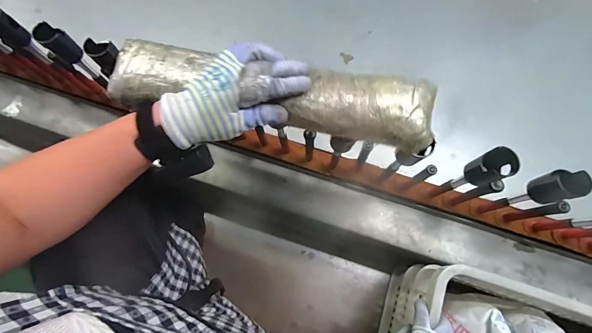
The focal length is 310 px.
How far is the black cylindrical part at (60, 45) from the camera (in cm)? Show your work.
Endpoints: (35, 26), (82, 58)
Actual size ~ 9.7 cm
Size in the image = sqrt((82 - 35)**2 + (58 - 26)**2) = 57 px
Depth = focal length * actual size / size in the image = 310 * 9.7 / 57 = 52.8 cm
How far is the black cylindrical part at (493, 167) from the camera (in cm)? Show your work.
Endpoints: (463, 176), (518, 157)
Actual size ~ 8.5 cm
Size in the image = sqrt((518 - 463)**2 + (176 - 157)**2) = 58 px
Depth = focal length * actual size / size in the image = 310 * 8.5 / 58 = 45.4 cm
